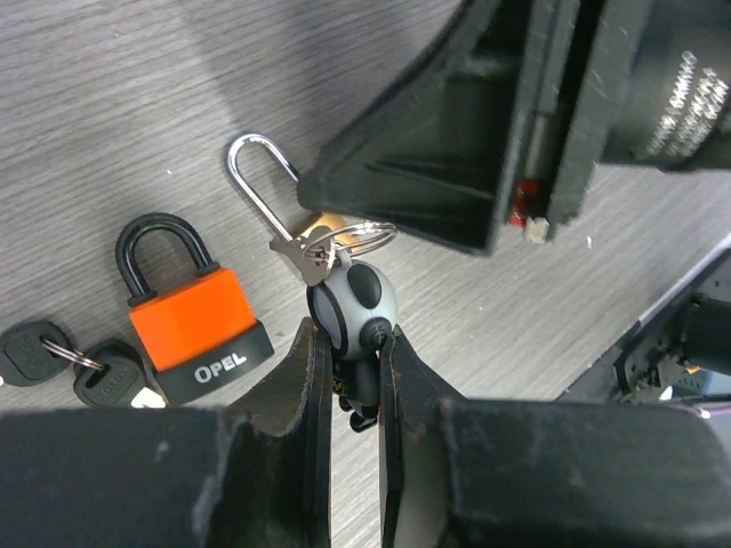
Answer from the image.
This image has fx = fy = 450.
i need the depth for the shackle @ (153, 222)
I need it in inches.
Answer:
6.7 in
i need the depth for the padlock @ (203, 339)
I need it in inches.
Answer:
6.9 in
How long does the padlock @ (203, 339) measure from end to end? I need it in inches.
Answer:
2.8 in
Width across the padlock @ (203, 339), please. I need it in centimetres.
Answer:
4.1 cm
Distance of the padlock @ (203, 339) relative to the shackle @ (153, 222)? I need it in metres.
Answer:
0.049 m
